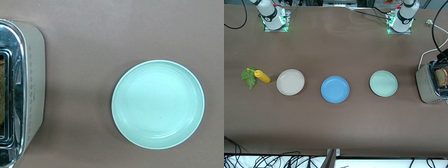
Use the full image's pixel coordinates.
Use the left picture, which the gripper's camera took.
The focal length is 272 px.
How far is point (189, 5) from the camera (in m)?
0.573
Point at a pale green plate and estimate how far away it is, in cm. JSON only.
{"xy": [158, 105], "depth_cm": 60.0}
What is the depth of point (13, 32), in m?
0.420
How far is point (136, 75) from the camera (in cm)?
59.2
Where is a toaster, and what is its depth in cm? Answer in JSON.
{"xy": [33, 88], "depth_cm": 48.2}
